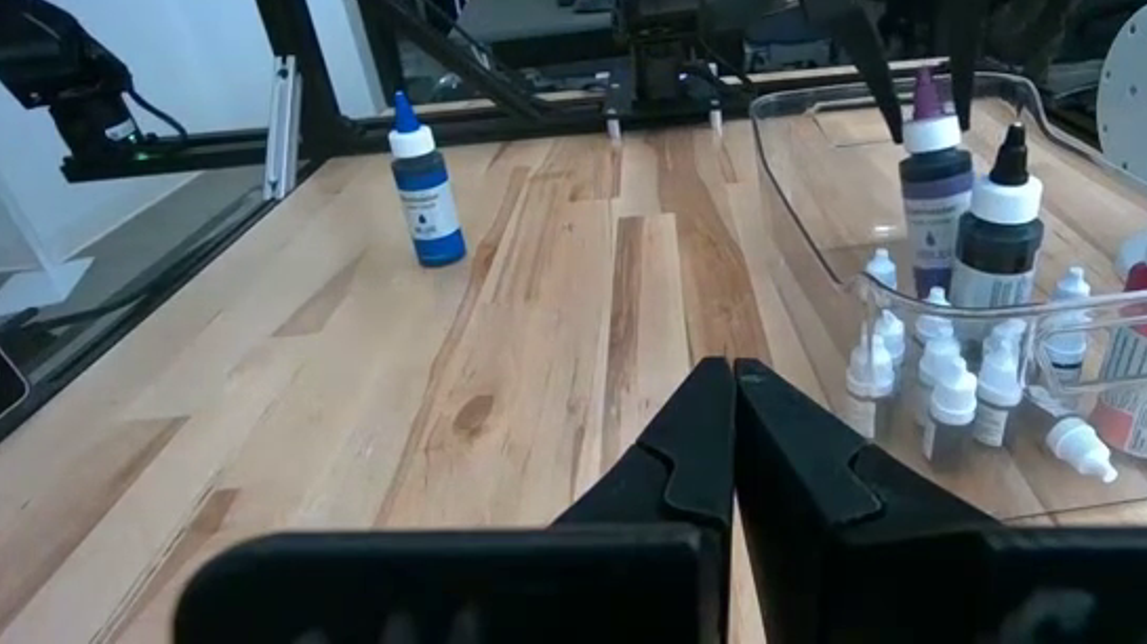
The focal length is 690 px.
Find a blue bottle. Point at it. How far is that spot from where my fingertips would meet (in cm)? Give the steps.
Where the fingertips would meet: pixel (740, 384), depth ≈ 10.9 cm
Blue bottle: pixel (419, 163), depth ≈ 45.1 cm
Forward = object depth - fingertip depth = 45.1 - 10.9 = 34.2 cm
Right of the fingertips ≈ -17.9 cm
Down from the fingertips ≈ -8.8 cm
Total distance = √(forward² + right² + down²) = √(34.2² + (-17.9)² + (-8.8)²) = 39.6 cm
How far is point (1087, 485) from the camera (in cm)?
27.3
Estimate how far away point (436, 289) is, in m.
0.458
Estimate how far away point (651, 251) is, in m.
0.480
